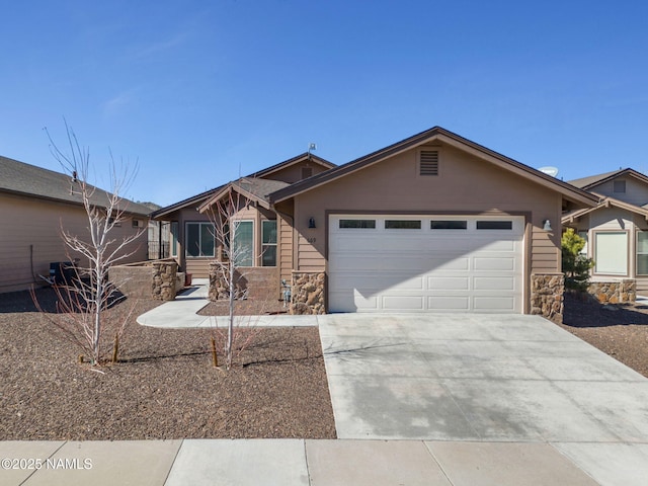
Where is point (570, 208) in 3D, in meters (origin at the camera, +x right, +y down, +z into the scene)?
(6.70, -0.95, 9.10)

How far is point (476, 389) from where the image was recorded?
472 cm

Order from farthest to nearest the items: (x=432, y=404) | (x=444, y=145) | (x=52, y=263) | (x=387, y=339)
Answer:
(x=52, y=263) → (x=444, y=145) → (x=387, y=339) → (x=432, y=404)

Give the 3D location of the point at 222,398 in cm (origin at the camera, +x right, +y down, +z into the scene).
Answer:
(-126, 192, 414)

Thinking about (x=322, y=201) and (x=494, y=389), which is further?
(x=322, y=201)

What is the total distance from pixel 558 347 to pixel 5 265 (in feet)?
53.3

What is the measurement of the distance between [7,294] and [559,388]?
50.1ft

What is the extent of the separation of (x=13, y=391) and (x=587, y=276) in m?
14.1

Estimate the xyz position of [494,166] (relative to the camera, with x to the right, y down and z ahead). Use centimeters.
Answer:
(425, -190, 834)

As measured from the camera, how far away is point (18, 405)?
390cm

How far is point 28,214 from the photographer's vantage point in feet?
41.3

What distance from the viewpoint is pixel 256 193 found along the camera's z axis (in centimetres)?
1143

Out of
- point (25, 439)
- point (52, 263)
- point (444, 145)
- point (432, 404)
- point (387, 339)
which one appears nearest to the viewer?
point (25, 439)

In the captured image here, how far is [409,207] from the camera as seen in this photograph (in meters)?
8.45

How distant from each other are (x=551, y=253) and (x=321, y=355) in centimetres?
652

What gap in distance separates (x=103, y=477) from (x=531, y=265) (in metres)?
9.11

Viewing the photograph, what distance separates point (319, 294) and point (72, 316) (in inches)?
196

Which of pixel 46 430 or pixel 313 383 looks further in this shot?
pixel 313 383

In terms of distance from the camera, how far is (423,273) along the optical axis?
8.54m

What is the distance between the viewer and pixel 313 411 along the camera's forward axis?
3.97 m

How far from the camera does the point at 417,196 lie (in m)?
8.45

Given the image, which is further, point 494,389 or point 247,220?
point 247,220

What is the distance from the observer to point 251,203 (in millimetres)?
11797
